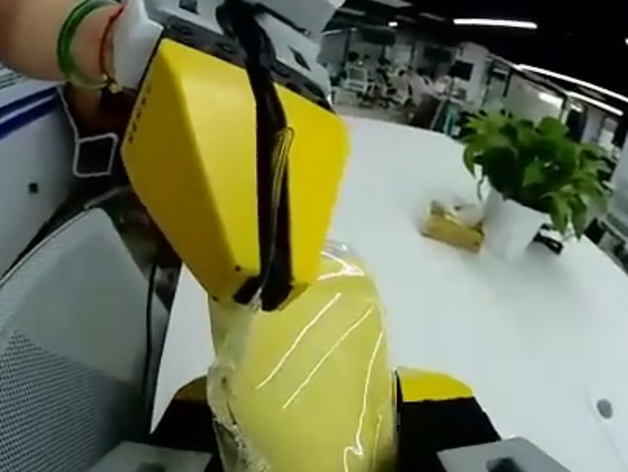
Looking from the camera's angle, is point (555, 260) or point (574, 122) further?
point (574, 122)

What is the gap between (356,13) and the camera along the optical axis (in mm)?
4958

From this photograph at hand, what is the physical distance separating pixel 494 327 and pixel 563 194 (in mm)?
317

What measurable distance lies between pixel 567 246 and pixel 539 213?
345mm

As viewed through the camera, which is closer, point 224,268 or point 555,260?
point 224,268

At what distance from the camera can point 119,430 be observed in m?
0.237

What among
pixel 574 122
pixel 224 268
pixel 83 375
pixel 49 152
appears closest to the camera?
pixel 224 268

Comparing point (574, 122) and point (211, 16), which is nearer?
point (211, 16)

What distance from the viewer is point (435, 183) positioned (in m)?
0.979

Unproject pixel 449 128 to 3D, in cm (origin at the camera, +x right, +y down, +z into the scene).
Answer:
(219.5, -173.8, 485.7)

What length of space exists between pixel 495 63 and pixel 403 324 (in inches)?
225.44

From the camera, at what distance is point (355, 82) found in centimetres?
556.6

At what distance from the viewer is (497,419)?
0.310 m

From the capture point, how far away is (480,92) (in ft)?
15.423

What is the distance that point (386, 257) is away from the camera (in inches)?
22.97

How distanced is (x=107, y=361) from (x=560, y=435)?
53.6 cm

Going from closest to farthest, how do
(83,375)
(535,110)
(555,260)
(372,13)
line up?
(83,375) → (555,260) → (535,110) → (372,13)

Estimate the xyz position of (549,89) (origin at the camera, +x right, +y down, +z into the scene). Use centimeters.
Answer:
(386.4, -238.7, 402.2)

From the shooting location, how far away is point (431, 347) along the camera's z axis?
0.409 metres

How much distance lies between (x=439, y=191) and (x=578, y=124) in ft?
16.611

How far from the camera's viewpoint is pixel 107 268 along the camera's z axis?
297 mm

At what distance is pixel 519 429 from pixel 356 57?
6.193 m

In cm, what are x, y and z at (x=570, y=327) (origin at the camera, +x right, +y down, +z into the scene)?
(47.9, 17.7, 46.3)
